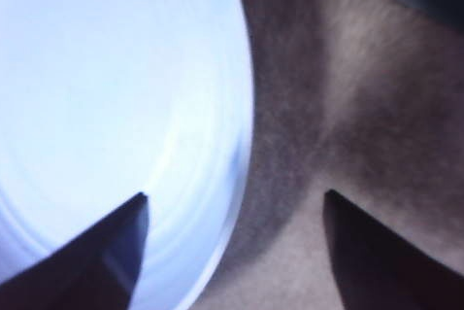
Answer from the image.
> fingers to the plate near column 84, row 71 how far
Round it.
0.09 metres
